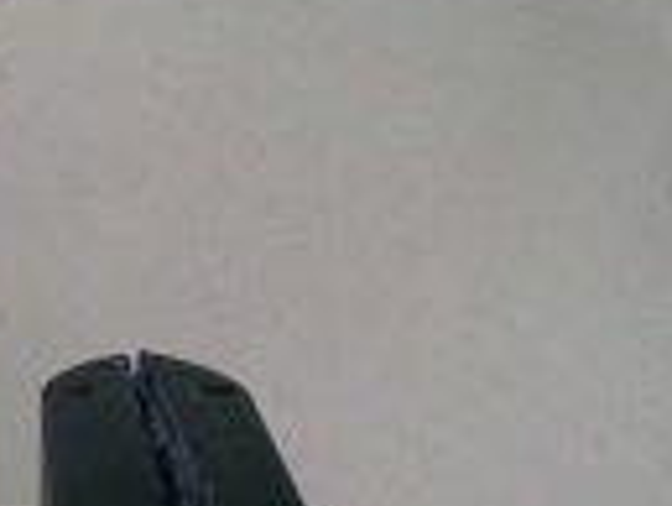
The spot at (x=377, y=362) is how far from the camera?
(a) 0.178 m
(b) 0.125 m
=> (a)
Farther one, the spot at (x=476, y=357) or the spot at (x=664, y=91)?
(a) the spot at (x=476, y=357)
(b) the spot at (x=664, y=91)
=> (b)
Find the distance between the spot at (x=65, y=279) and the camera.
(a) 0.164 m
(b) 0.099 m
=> (a)
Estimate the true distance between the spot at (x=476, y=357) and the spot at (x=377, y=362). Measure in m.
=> 0.017 m
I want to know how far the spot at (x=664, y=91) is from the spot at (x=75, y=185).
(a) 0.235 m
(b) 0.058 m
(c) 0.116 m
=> (c)
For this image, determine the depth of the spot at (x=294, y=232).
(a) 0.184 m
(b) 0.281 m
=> (a)
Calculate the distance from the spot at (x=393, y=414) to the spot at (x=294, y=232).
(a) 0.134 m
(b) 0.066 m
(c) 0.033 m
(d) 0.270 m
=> (c)
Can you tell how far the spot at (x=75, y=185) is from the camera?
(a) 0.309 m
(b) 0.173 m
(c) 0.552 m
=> (b)
